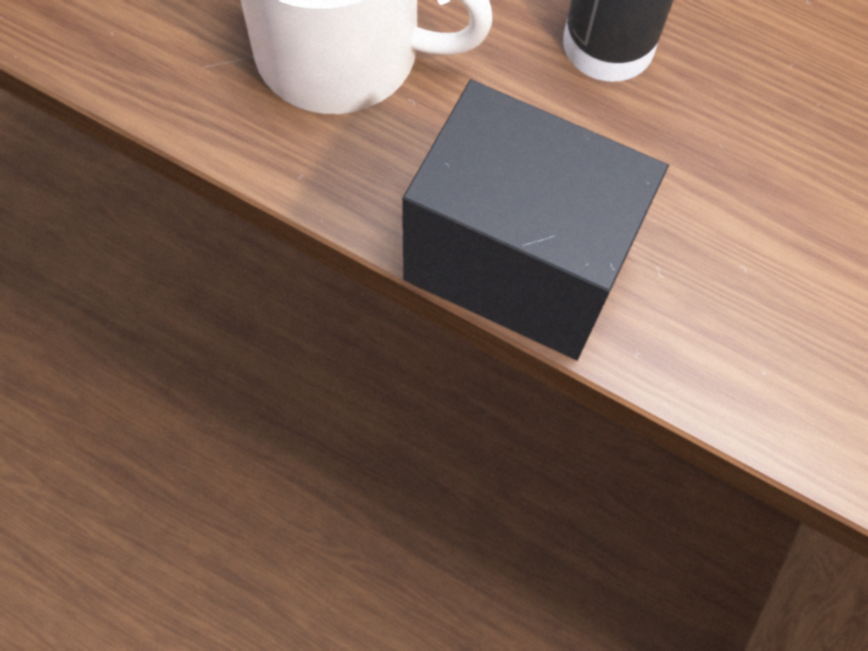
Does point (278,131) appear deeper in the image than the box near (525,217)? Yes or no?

Yes

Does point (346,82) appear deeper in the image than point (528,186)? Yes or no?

Yes

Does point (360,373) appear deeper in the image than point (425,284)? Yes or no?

Yes

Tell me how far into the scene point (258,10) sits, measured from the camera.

45.6 centimeters

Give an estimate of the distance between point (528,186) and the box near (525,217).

1.3 centimeters

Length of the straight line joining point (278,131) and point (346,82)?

4.4 centimeters

